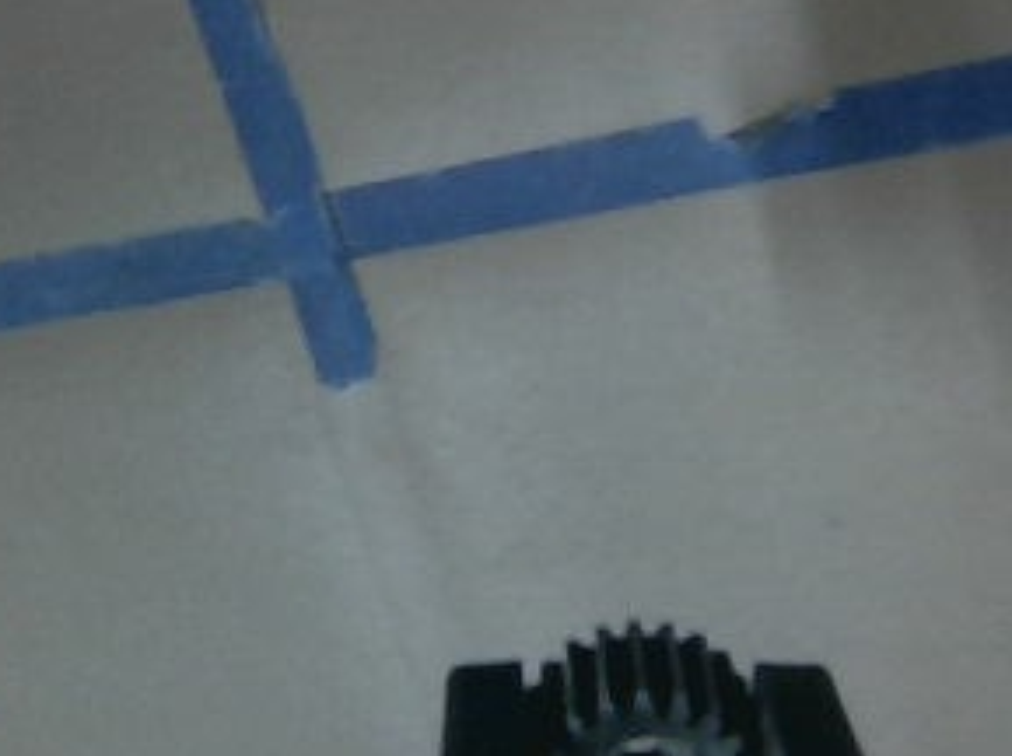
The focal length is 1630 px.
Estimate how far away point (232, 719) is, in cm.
23.5
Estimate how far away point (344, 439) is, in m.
0.214
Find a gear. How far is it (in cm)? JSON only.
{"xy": [646, 715], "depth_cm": 14.3}
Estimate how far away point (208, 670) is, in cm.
23.3
